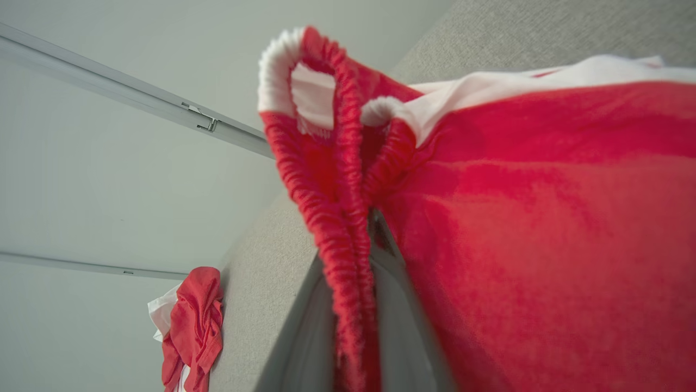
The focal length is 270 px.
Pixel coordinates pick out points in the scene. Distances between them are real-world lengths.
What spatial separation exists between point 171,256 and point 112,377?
74.5cm

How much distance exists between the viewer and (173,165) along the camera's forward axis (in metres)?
0.667

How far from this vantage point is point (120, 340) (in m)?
1.178

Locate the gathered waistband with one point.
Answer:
(342, 179)

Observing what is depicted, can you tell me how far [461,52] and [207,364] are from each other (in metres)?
0.469

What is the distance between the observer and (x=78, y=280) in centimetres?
97.3

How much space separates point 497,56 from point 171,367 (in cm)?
60.1

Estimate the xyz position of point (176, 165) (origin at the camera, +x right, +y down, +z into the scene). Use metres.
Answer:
(-0.432, -0.073, 0.672)

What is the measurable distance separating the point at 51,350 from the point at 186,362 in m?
1.139

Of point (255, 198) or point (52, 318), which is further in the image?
point (52, 318)

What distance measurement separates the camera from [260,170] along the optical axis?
73.2 cm

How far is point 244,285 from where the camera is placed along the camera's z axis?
368mm

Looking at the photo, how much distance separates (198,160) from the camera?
2.187ft

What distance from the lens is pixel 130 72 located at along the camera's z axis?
0.473m

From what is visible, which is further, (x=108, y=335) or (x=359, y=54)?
(x=108, y=335)

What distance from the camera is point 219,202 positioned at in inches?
32.55

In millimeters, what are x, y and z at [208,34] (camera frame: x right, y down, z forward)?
(-232, -267, 440)

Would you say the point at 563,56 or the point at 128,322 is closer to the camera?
the point at 563,56
